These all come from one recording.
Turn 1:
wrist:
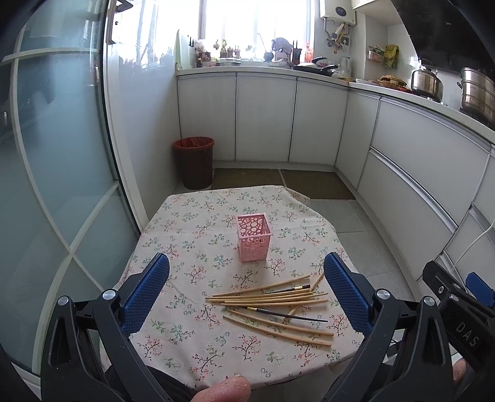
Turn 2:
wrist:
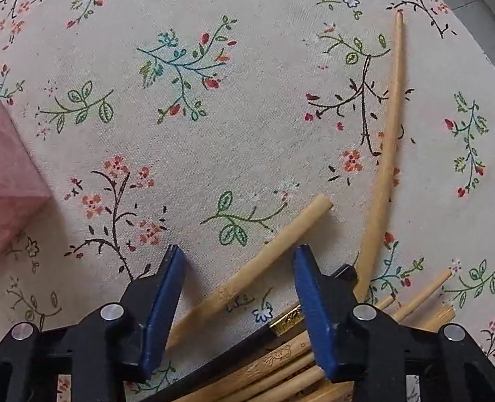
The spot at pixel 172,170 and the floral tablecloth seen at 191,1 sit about eight centimetres from each other.
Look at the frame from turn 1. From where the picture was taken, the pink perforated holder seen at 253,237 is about forty-two centimetres away.
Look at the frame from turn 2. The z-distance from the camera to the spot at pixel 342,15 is thirteen centimetres.
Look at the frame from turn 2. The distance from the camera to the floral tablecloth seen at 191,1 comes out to thirteen centimetres.
